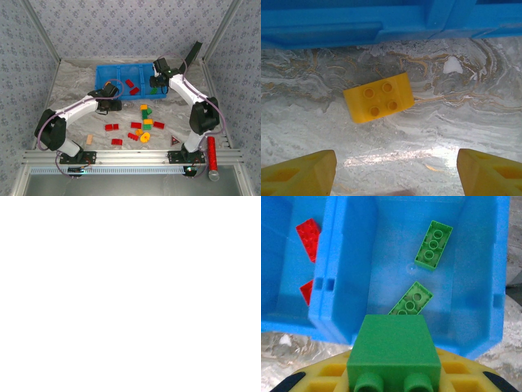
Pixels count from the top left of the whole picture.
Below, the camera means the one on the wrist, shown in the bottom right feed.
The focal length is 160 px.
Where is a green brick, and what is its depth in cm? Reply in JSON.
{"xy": [393, 346], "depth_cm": 6.3}
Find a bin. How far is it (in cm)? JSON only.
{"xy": [477, 314], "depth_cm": 15.0}
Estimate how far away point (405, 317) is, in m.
0.086
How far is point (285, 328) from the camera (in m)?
0.203
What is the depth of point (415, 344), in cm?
6.4
